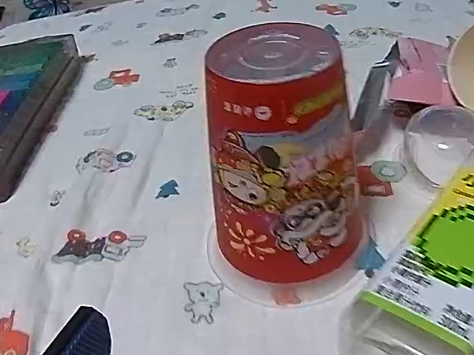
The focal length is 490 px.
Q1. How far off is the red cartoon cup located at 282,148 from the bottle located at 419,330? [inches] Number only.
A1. 3.4

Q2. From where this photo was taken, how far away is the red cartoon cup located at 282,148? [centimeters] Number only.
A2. 18.7

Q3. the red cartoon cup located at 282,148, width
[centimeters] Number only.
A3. 6.0

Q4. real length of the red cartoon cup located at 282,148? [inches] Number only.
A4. 4.8

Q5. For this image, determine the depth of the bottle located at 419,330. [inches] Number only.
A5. 6.6

